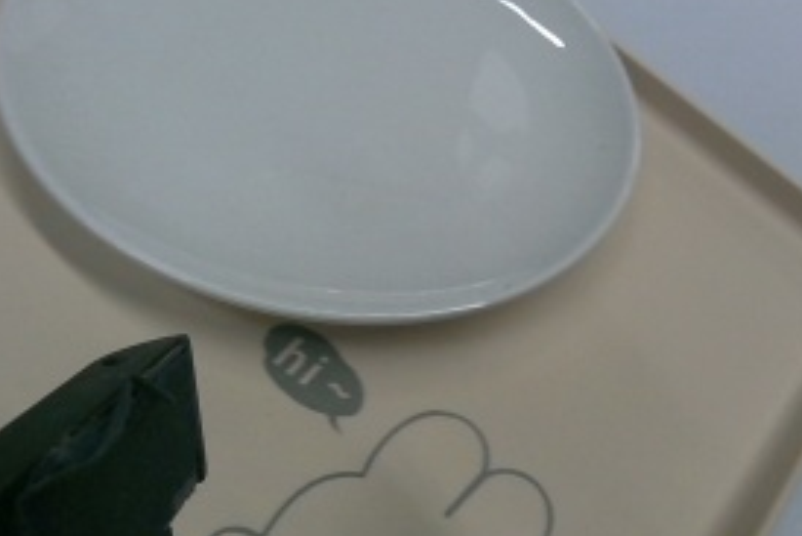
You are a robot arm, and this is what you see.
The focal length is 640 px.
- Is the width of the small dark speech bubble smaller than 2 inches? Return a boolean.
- True
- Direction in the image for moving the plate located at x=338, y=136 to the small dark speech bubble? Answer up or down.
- Down
